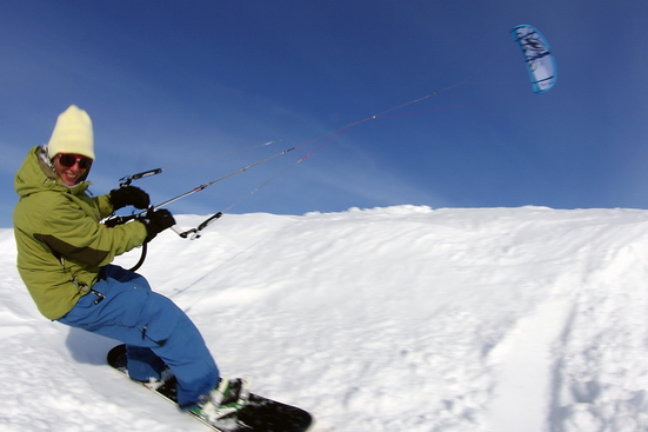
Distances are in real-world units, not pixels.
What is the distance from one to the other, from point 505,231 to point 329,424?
4.10 metres

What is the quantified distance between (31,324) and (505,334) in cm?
473

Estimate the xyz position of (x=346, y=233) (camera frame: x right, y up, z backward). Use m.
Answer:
(0.32, -0.26, -7.51)

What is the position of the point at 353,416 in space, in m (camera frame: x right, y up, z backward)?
(0.21, -1.49, -3.75)

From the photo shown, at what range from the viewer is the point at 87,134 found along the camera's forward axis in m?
3.22

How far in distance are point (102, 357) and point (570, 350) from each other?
164 inches

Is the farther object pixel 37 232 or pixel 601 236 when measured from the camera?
pixel 601 236

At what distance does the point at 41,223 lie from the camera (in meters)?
3.08

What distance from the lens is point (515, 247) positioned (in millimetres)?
6215

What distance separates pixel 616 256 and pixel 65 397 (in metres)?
5.39

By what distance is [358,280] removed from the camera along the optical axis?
6157mm

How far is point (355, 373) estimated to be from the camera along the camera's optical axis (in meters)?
4.27

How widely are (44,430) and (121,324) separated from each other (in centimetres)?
79

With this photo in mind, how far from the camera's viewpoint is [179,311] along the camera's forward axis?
147 inches

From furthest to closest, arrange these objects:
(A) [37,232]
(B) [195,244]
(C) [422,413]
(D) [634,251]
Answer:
(B) [195,244], (D) [634,251], (C) [422,413], (A) [37,232]

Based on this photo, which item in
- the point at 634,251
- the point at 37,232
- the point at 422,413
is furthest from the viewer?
the point at 634,251

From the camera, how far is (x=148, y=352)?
406cm

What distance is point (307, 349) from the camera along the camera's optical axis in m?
4.73

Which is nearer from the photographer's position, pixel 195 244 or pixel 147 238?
pixel 147 238

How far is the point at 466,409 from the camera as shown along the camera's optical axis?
150 inches

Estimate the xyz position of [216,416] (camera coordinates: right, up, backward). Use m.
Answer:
(-0.77, -1.42, -3.54)

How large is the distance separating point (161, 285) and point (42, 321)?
178 centimetres
